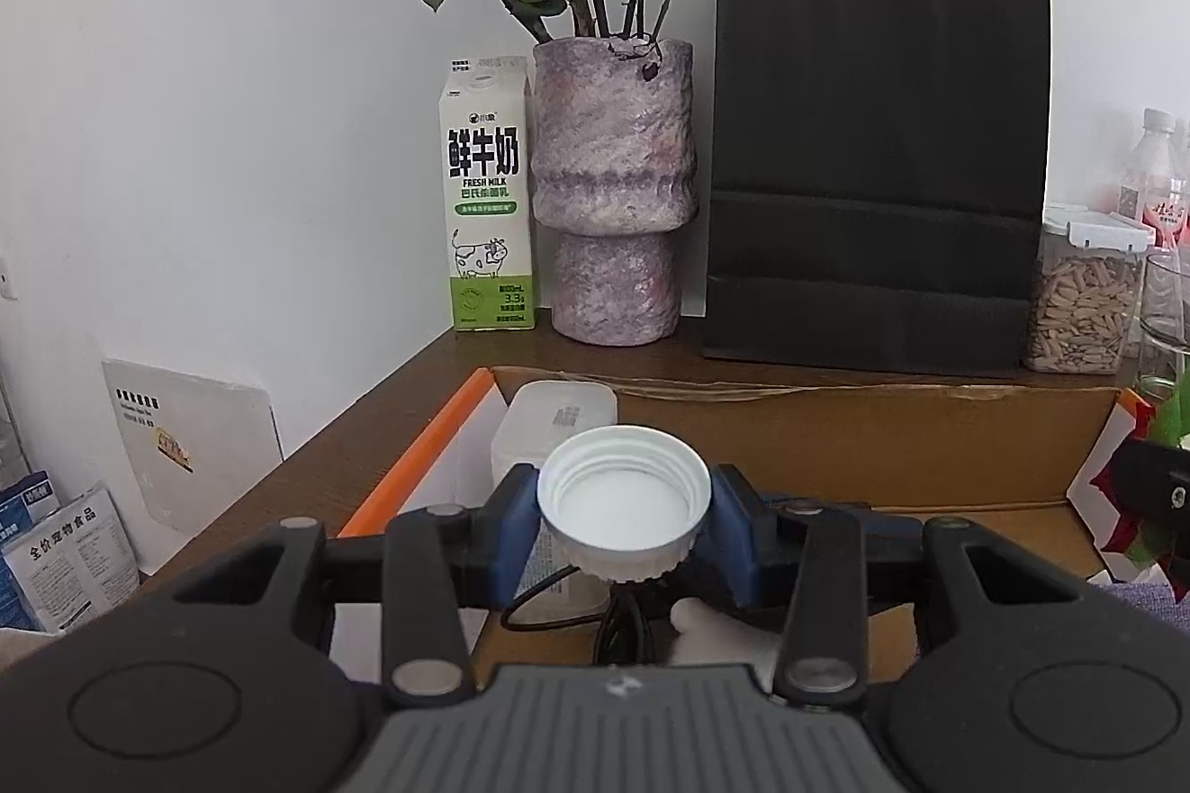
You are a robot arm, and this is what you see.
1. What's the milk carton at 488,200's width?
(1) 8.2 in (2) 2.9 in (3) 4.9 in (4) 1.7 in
(2) 2.9 in
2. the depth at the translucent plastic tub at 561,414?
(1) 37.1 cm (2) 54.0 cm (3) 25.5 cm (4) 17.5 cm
(3) 25.5 cm
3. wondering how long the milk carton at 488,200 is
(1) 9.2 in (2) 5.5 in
(1) 9.2 in
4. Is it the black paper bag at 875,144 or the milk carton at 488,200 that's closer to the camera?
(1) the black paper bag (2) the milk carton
(1) the black paper bag
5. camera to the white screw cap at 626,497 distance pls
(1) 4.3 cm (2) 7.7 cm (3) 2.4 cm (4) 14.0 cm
(4) 14.0 cm
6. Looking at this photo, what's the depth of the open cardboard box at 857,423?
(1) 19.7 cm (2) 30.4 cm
(2) 30.4 cm
